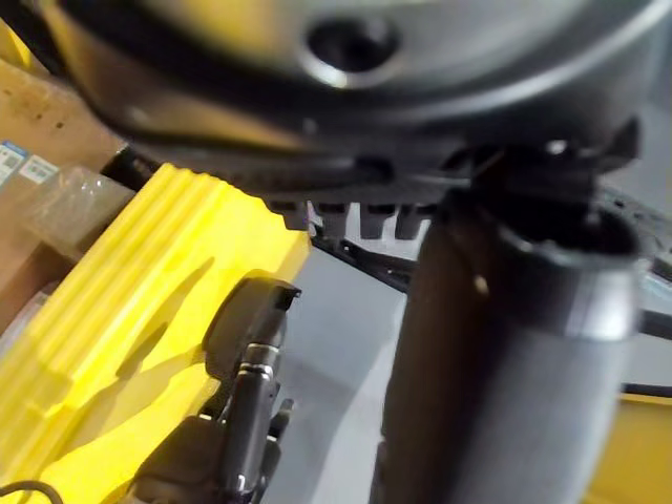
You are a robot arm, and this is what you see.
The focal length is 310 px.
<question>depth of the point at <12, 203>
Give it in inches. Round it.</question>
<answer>Somewhere near 14 inches.</answer>
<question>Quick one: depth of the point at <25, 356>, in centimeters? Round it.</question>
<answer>The point at <25, 356> sits about 19 centimeters away.</answer>
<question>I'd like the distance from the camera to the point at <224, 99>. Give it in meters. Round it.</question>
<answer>Looks like 0.04 meters.</answer>
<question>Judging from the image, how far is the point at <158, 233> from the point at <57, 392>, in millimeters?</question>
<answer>110 millimeters</answer>
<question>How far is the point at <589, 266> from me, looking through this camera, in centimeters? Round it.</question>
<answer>It's roughly 4 centimeters from the lens.</answer>
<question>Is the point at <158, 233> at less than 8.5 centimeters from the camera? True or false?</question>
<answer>False.</answer>
